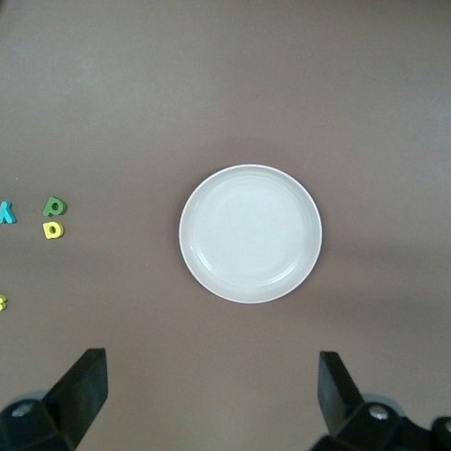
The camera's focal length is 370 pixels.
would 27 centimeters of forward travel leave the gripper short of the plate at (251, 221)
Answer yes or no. Yes.
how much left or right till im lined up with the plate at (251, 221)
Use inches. 1.2 right
